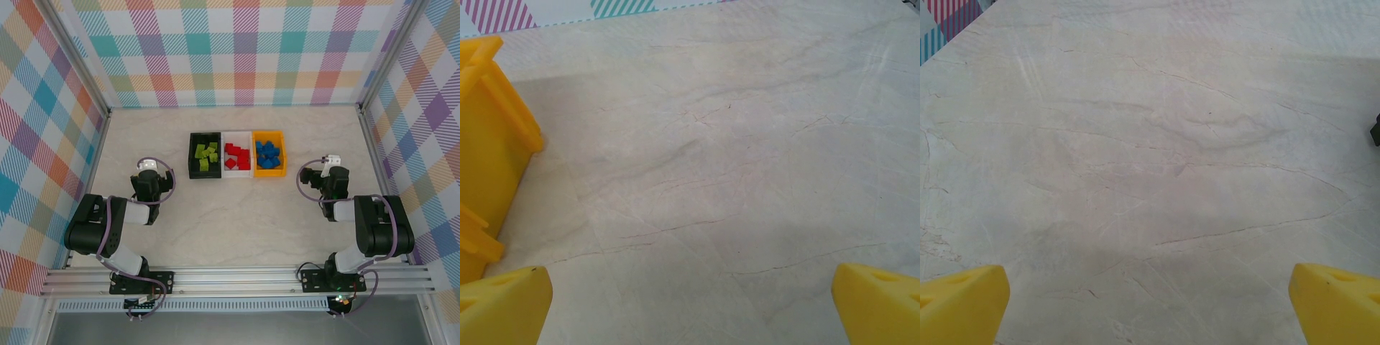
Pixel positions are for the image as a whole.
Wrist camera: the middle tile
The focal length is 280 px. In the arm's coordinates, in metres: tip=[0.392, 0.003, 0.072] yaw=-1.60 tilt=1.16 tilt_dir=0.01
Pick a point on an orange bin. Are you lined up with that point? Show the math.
Orange bin: pixel (489, 137)
Spot straight below the gripper: (703, 322)
Offset right in the picture: about -0.127 m
Offset up in the picture: about 0.096 m
Picture right, in the arm's axes = (cos(yaw), sin(yaw)) = (cos(-1.60), sin(-1.60)) = (-0.029, -1.000)
Picture up, in the arm's axes = (-sin(yaw), cos(yaw)) = (1.000, -0.029)
Move = offset right * picture right + offset up * picture up = -0.127 * (-0.029, -1.000) + 0.096 * (1.000, -0.029) = (0.100, 0.124) m
Target = tip + move = (0.392, 0.003) + (0.100, 0.124) = (0.492, 0.127) m
Length of the move = sqrt(0.100^2 + 0.124^2) = 0.159 m
Lined up (within 0.02 m)? 0.159 >= 0.02, so no
